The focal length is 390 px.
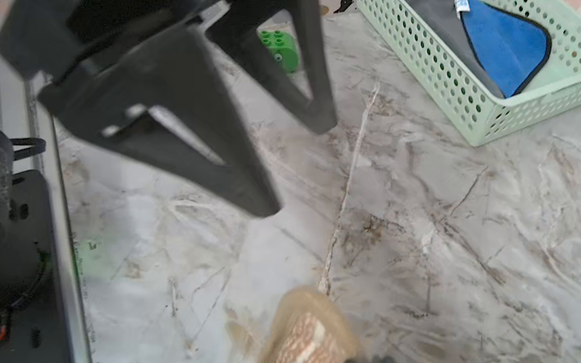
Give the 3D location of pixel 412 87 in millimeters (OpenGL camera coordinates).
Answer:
(167, 120, -500)

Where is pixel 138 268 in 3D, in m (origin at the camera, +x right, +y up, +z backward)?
(-0.123, -0.067, -0.368)

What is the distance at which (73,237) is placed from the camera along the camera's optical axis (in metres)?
0.39

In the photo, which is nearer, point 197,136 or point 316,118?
point 197,136

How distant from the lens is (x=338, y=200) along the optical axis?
0.40 metres

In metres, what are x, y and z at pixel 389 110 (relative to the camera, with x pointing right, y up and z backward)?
(0.128, 0.084, -0.475)

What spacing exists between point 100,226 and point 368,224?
0.24m

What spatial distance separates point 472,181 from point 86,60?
15.31 inches

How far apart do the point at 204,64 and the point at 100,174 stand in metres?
0.33

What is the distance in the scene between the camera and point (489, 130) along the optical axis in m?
0.41

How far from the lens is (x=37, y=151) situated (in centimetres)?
37.8

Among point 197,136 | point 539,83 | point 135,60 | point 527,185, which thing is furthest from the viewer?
point 539,83

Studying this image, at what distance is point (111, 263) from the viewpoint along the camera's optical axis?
1.222 ft

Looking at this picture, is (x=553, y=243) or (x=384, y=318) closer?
(x=384, y=318)

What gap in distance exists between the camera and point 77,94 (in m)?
0.14

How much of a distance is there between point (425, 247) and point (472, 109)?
164 millimetres

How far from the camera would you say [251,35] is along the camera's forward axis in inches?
8.05

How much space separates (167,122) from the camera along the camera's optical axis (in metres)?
0.16

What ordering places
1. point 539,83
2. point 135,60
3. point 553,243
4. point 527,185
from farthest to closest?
point 539,83 → point 527,185 → point 553,243 → point 135,60

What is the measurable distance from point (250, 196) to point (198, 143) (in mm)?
28

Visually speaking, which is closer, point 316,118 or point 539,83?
point 316,118

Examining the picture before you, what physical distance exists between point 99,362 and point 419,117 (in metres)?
0.39

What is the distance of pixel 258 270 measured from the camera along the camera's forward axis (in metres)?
0.36
